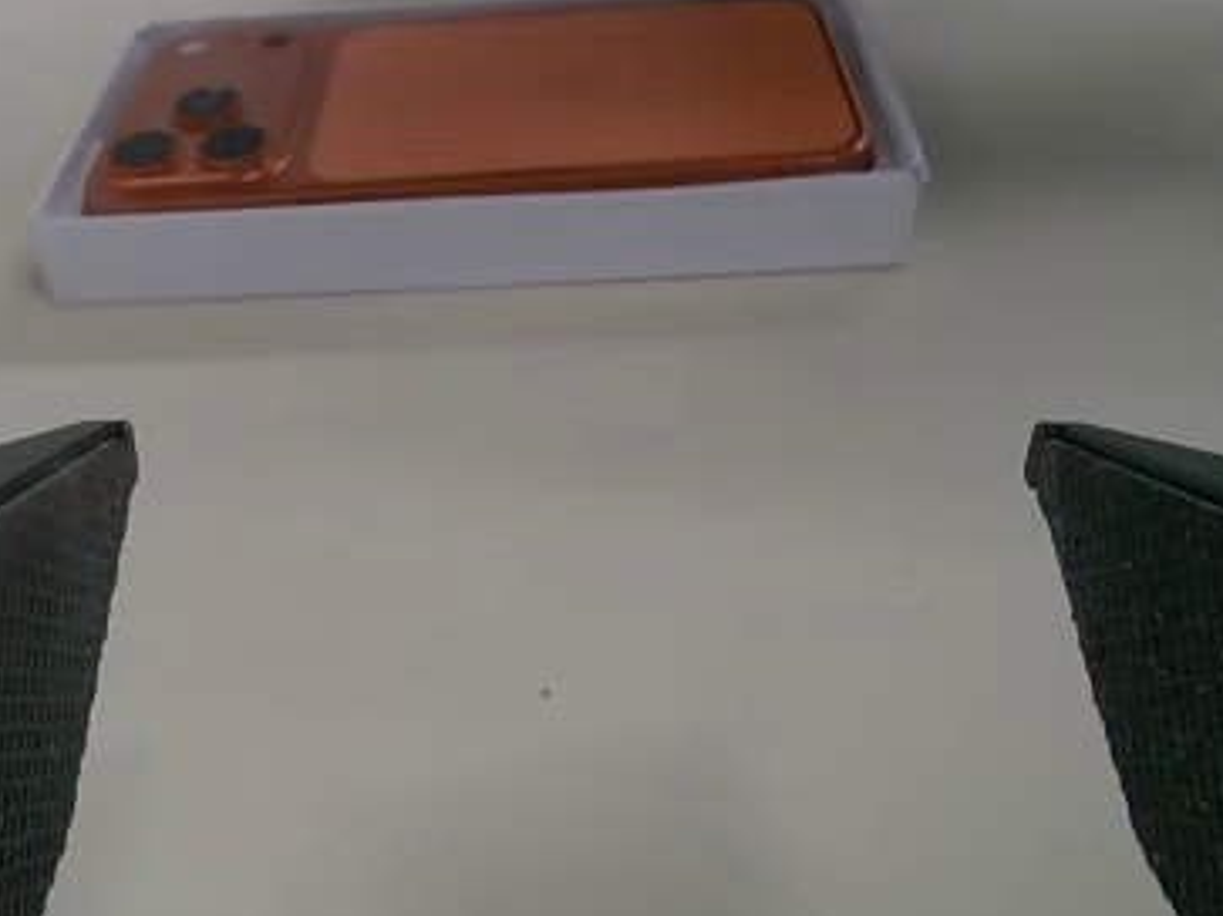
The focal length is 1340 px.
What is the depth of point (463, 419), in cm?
23.1
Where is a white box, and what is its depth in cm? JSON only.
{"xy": [820, 223], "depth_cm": 24.8}
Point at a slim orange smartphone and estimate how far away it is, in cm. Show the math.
Pixel: (665, 92)
Edges: (114, 123), (851, 83)
Size in pixels = sqrt((851 - 114)**2 + (123 - 83)**2) = 738 px
Physical size ~ 15.4 cm
Distance from the camera = focal length * physical size / size in pixels = 1340 * 15.4 / 738 = 28.0 cm
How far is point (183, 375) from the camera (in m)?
0.248
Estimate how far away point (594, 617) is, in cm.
19.1
